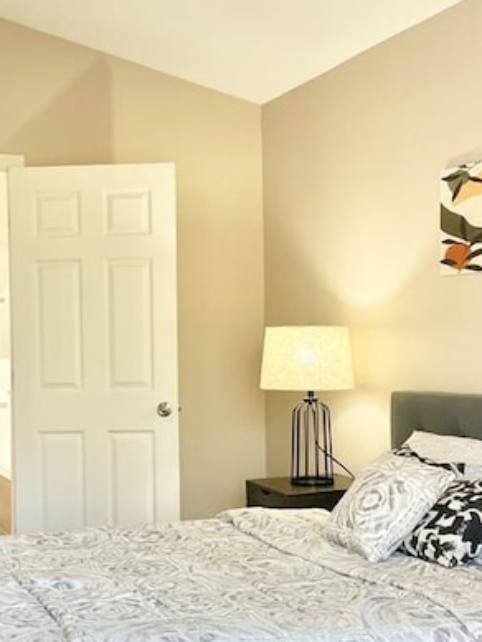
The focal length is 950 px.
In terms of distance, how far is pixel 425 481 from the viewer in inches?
118

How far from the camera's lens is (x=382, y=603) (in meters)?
2.41

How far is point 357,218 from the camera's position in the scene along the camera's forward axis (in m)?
4.29

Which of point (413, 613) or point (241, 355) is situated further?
point (241, 355)

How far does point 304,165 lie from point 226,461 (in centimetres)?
157

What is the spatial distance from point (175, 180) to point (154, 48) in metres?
0.64

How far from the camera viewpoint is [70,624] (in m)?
2.19

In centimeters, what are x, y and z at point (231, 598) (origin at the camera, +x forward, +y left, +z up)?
(246, 2, -72)

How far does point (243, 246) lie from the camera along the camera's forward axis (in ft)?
16.7

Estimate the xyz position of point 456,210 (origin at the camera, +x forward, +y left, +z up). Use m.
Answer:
(3.64, -0.79, 0.40)

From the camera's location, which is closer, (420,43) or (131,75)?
(420,43)

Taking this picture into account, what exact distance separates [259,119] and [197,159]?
0.41m

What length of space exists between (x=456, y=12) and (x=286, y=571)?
7.10 ft

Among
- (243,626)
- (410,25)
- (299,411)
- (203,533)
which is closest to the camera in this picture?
(243,626)

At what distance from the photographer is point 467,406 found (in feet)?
11.5

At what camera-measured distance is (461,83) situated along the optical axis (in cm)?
364

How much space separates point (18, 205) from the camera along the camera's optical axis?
4.45 m

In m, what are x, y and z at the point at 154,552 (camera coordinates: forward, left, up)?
(3.02, 0.28, -0.74)

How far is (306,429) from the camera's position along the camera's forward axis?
4.70 m

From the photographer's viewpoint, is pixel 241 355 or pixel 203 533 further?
pixel 241 355

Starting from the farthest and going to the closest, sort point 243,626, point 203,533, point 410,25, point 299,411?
point 299,411, point 410,25, point 203,533, point 243,626

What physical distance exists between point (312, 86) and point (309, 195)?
0.51m

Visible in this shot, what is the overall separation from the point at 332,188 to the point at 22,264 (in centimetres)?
149
